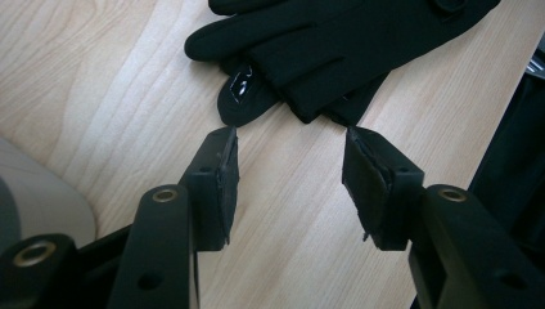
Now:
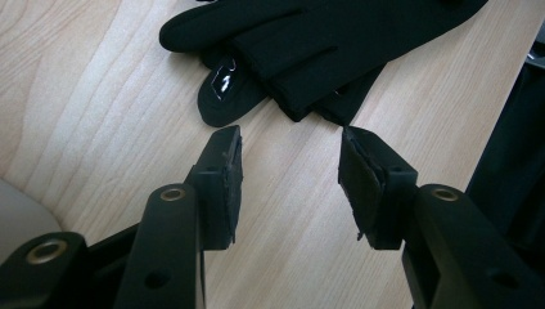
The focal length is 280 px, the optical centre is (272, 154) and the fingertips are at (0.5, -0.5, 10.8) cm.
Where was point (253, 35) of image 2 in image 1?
[268, 46]
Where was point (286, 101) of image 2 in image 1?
[296, 106]
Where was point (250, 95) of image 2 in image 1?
[264, 99]
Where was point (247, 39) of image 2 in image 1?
[262, 50]
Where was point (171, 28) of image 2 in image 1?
[195, 40]
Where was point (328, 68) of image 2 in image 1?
[336, 76]
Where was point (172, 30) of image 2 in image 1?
[196, 41]
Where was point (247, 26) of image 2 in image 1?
[262, 38]
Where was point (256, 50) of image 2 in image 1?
[270, 61]
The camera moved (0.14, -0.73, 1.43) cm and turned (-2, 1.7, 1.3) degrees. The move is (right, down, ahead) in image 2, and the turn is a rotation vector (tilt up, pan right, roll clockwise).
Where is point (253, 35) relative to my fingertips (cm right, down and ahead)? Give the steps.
Same point in image 1: (268, 46)
Lens distortion: small
Without the rotation = (268, 46) rotated by (2, -1.7, -1.3) degrees = (257, 35)
Disparity in x = 257 − 253 = 4 px, too small to triangulate
Estimated depth ≈ 15.9 cm
Right of the camera = (x − centre x) × depth ÷ focal length = (253 − 272) × 15.9 ÷ 280 = -1.1 cm
Down from the camera = (y − centre y) × depth ÷ focal length = (35 − 154) × 15.9 ÷ 280 = -6.8 cm
Offset = (right, down, depth) − fingertips = (-1.1, -6.8, 15.9) − (0.5, -0.5, 10.8) = (-1.6, -6.3, 5.1) cm
Would closing now pinch that exact spot? no
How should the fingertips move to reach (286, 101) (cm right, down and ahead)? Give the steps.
Same point in image 1: (296, 106)
Lens distortion: small
Without the rotation = (296, 106) rotated by (2, -1.7, -1.3) degrees = (287, 96)
Disparity in y = 96 − 101 = -5 px, too small to triangulate
Estimated depth ≈ 16.2 cm
Right of the camera = (x − centre x) × depth ÷ focal length = (286 − 272) × 16.2 ÷ 280 = 0.8 cm
Down from the camera = (y − centre y) × depth ÷ focal length = (101 − 154) × 16.2 ÷ 280 = -3.1 cm
Offset = (right, down, depth) − fingertips = (0.8, -3.1, 16.2) − (0.5, -0.5, 10.8) = (0.3, -2.6, 5.4) cm
Would closing now pinch that exact spot? no
